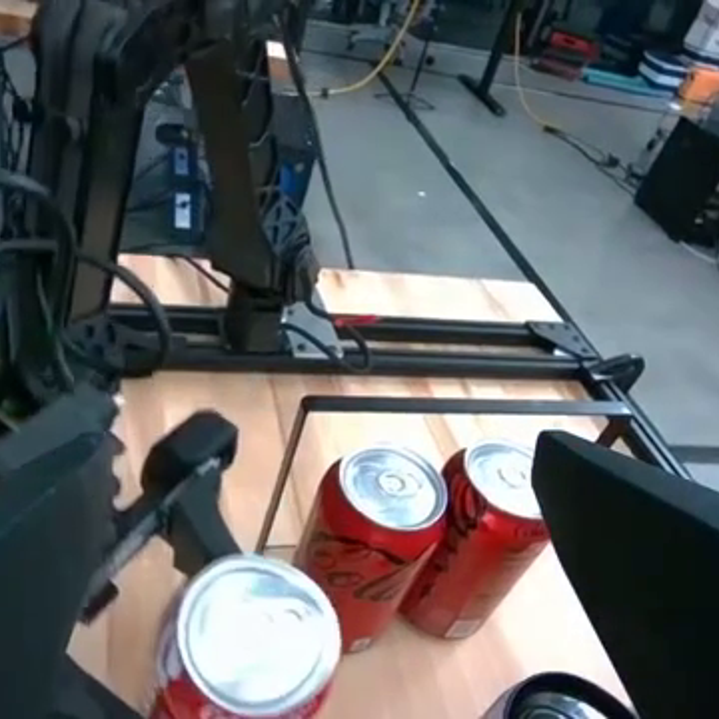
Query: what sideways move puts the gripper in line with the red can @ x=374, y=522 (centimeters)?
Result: Right by 3.6 cm
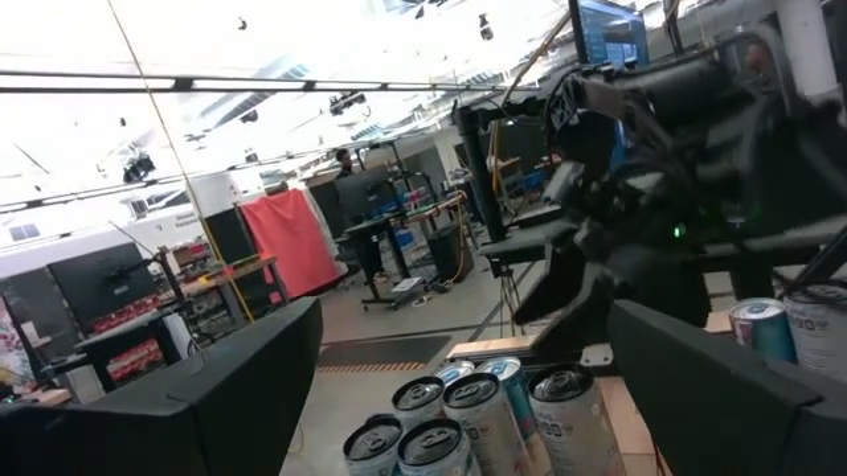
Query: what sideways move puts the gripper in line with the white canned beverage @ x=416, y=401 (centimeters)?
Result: Left by 2.1 cm
